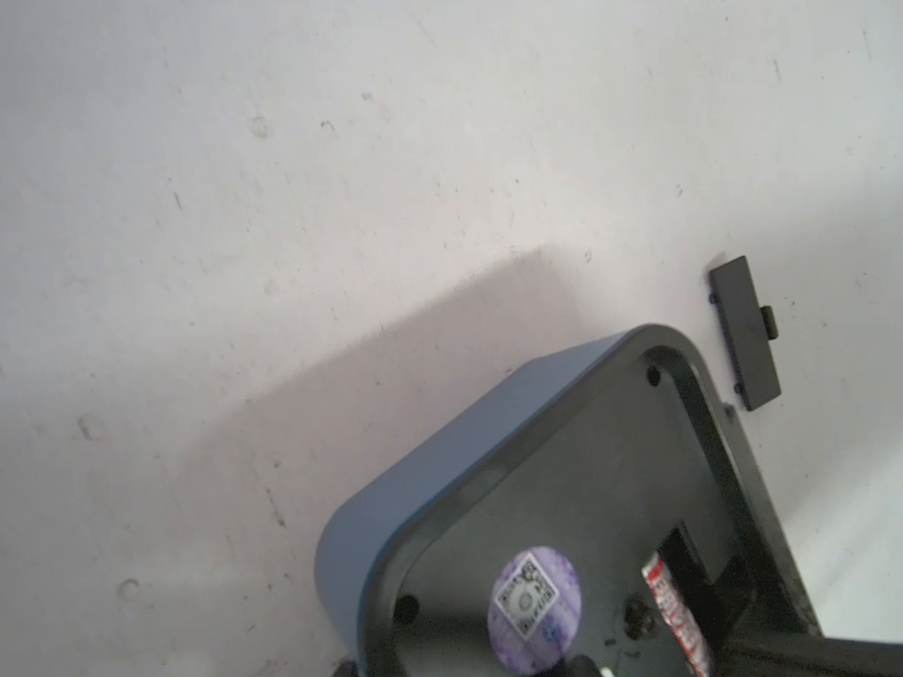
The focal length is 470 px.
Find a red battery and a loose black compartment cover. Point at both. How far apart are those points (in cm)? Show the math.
Red battery: pixel (680, 624), depth ~ 11.6 cm
Loose black compartment cover: pixel (743, 331), depth ~ 17.7 cm
Gap across the image ~ 9.5 cm
Depth gap = 17.7 - 11.6 = 6.1 cm
Total distance = sqrt(gap across the image**2 + depth gap**2) = sqrt(9.5**2 + 6.1**2) = 11.3 cm
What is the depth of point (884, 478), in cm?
22.6
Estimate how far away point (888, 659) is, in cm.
9.8
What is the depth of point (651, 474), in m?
0.115
